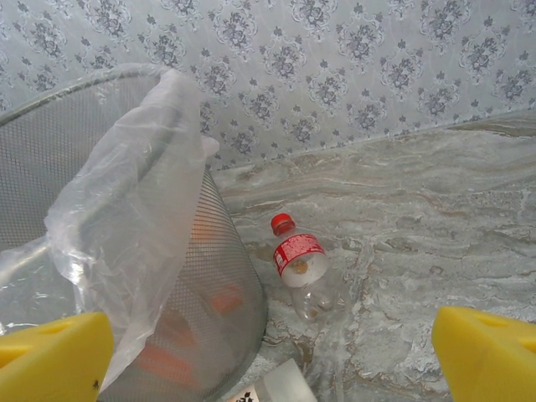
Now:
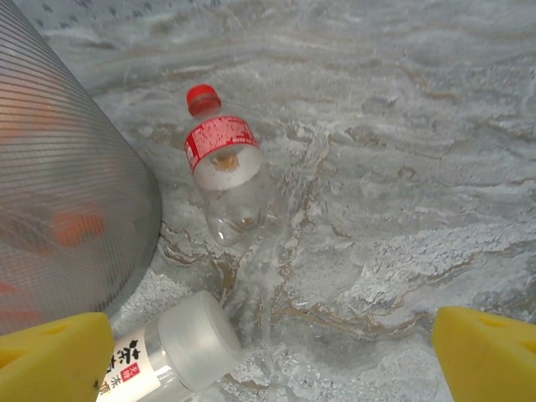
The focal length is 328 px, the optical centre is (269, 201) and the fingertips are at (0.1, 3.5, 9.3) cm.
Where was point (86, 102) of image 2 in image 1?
[228, 222]
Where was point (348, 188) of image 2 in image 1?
[393, 283]
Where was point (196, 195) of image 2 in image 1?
[277, 292]
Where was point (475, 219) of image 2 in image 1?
[496, 303]
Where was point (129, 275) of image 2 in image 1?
[247, 355]
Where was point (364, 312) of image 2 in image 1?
[418, 380]
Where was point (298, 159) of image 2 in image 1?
[352, 263]
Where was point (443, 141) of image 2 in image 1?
[461, 245]
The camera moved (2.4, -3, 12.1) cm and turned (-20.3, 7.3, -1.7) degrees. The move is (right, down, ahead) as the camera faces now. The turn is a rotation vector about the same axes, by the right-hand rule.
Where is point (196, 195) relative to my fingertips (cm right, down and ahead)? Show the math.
Match in image 1: (277, 292)
Lens distortion: small
Corrected for the turn = (277, 292) rotated by (20.3, -7.3, 1.7) degrees = (234, 173)
Disparity in x = 234 − 196 = 38 px
Pixels from centre = 234 − 269 = -35 px
Depth = (focal length × move right − pixels from centre × move ahead) ÷ disparity = (328 × 2.4 − (-35) × 12.1) ÷ 38 = (787.2 − (-423.5)) ÷ 38 = 1210.7 ÷ 38 = 31.9 cm
Right of the camera = (x − centre x) × depth ÷ focal length = (196 − 269) × 31.9 ÷ 328 = -7.1 cm
Down from the camera = (y − centre y) × depth ÷ focal length = (195 − 201) × 31.9 ÷ 328 = -0.6 cm
From the fingertips = (right, down, depth) − fingertips = (-7.1, -0.6, 31.9) − (0.1, 3.5, 9.3) = (-7.2, -4.1, 22.6) cm
Would the fingertips close on that exact spot? no
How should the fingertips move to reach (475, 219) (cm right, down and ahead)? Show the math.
Match in image 1: (496, 303)
Lens distortion: small
Corrected for the turn = (496, 303) rotated by (20.3, -7.3, 1.7) degrees = (429, 186)
Disparity in x = 429 − 475 = -46 px
Pixels from centre = 429 − 269 = 160 px
Depth = (focal length × move right − pixels from centre × move ahead) ÷ disparity = (328 × 2.4 − 160 × 12.1) ÷ (-46) = (787.2 − 1936) ÷ (-46) = -1148.8 ÷ (-46) = 25.0 cm
Right of the camera ≈ 15.9 cm
Down from the camera ≈ 1.4 cm
From the fingertips = (right, down, depth) − fingertips = (15.9, 1.4, 25.0) − (0.1, 3.5, 9.3) = (15.8, -2.1, 15.7) cm
Would the fingertips close on that exact spot? no
